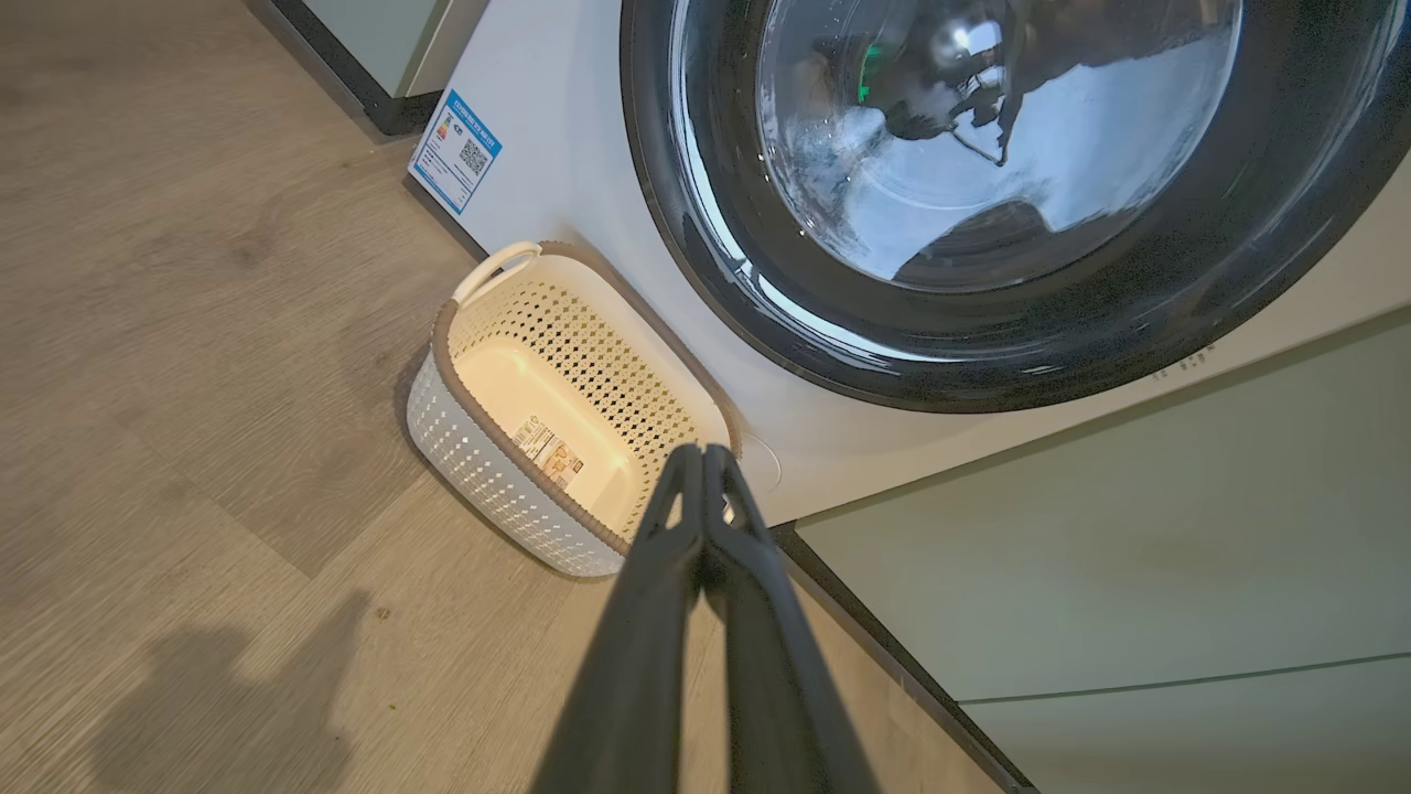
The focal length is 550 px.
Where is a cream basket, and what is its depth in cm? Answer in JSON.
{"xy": [566, 389], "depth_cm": 61.9}
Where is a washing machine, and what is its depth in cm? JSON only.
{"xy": [972, 216], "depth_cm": 41.7}
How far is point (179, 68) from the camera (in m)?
0.50
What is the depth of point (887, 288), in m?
0.45
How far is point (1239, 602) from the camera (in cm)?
50.8
